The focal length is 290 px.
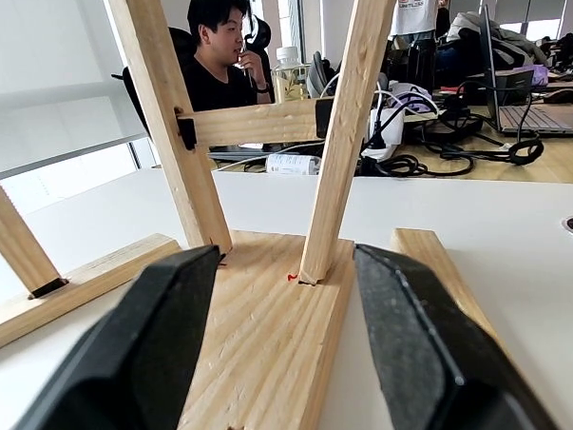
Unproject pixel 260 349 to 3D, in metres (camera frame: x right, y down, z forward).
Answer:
(-0.014, 0.076, 0.157)

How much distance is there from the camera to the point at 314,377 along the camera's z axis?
0.14 metres

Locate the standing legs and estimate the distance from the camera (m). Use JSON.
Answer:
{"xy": [338, 132], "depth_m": 0.170}

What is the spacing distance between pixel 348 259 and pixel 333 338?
7.0 cm

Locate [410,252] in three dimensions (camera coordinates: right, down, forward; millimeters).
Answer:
(101, 31, 233)

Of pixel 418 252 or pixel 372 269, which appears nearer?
pixel 372 269

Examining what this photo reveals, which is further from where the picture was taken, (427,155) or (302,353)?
(427,155)

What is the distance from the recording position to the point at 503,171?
45.1cm

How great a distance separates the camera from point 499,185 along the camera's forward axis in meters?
0.38

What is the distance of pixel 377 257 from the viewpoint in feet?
0.27

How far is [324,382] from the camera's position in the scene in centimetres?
15.3

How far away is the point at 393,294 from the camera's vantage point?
7.0cm

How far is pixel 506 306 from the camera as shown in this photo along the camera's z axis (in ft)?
0.66

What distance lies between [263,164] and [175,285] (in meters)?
0.57

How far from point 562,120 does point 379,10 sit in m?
0.78

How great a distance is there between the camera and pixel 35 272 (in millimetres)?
240

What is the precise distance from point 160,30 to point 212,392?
0.24 m

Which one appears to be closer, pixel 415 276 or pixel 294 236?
pixel 415 276
